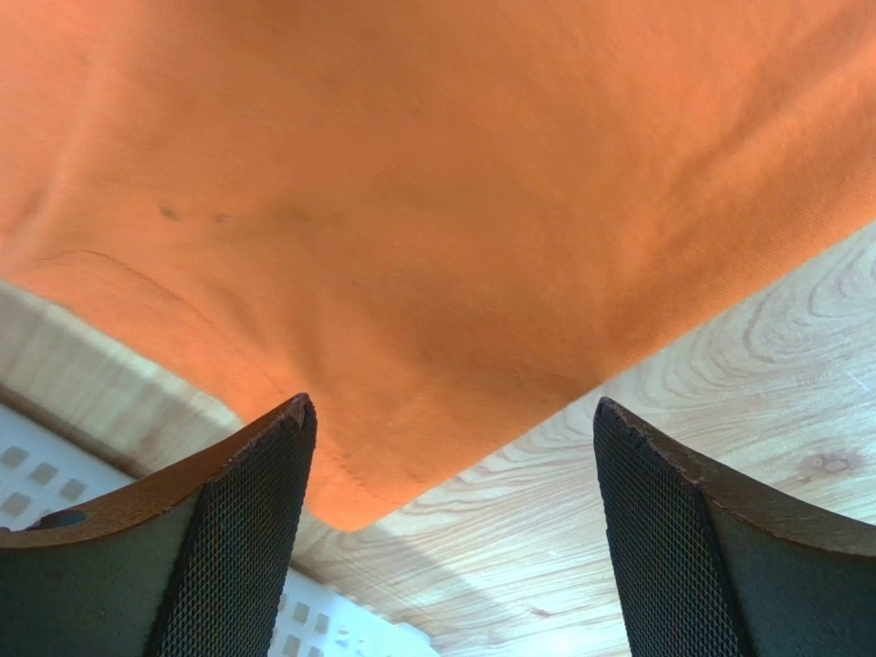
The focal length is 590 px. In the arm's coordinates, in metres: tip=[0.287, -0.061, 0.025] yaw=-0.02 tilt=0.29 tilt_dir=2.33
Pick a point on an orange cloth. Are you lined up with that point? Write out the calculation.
Orange cloth: at (392, 206)
Going straight down, the gripper lands at: (464, 371)
Gap right in the picture ≈ -0.017 m
Gap up in the picture ≈ 0.048 m
Picture right, in the arm's axes = (cos(yaw), sin(yaw)) = (cos(-0.02), sin(-0.02)) = (1.000, -0.020)
Picture up, in the arm's axes = (-sin(yaw), cos(yaw)) = (0.020, 1.000)
Move = gap right × picture right + gap up × picture up = -0.017 × (1.000, -0.020) + 0.048 × (0.020, 1.000) = (-0.016, 0.048) m
Target = tip + move = (0.287, -0.061) + (-0.016, 0.048) = (0.271, -0.013) m
Distance to move = √((-0.016)² + 0.048²) = 0.051 m
Lined up (within 0.02 m)? 0.051 ≥ 0.02, so no
